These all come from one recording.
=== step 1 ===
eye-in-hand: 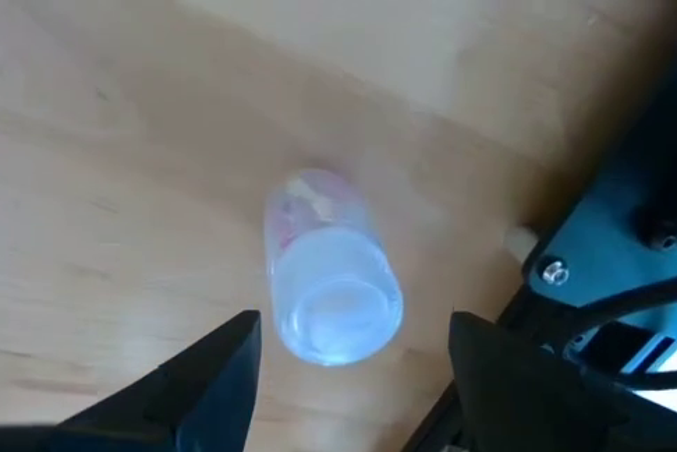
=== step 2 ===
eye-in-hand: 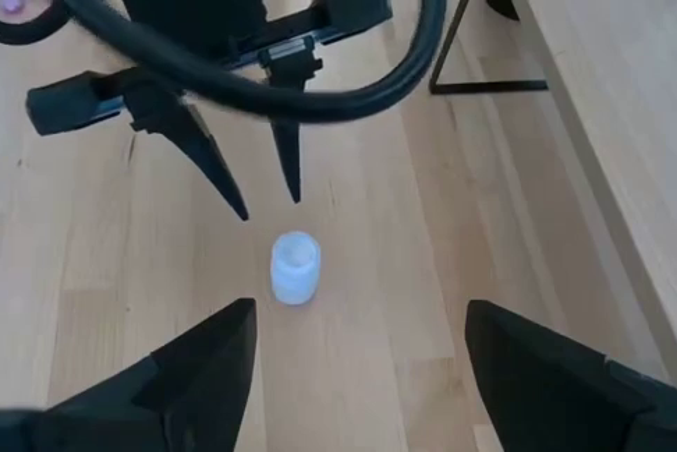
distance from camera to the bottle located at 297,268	0.284 metres
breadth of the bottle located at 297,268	0.032 metres
